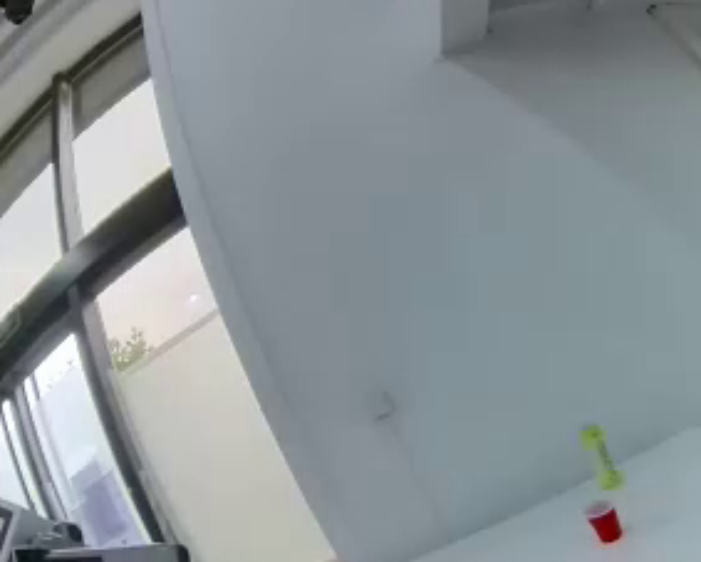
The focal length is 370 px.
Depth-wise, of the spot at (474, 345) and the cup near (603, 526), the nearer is the cup near (603, 526).
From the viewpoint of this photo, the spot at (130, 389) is 173.1cm away.
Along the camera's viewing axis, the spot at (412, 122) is 138.4cm out.
